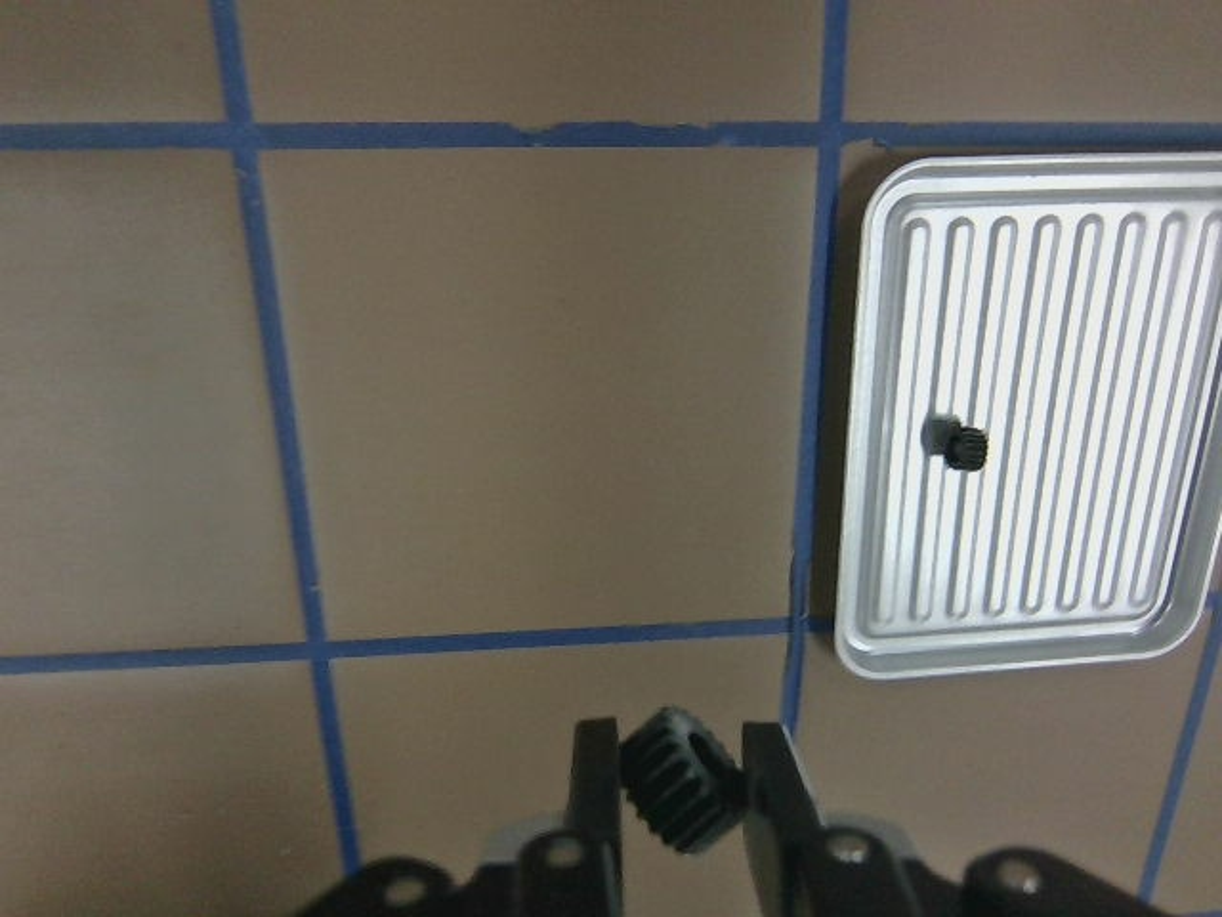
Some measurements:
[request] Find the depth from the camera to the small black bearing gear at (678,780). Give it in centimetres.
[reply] Estimated at 14.6 cm.
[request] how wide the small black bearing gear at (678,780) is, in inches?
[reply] Something like 0.7 in.
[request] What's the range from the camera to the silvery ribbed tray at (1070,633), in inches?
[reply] Approximately 18.8 in.
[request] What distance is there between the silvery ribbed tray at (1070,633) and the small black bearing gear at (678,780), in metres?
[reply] 0.408 m or so.
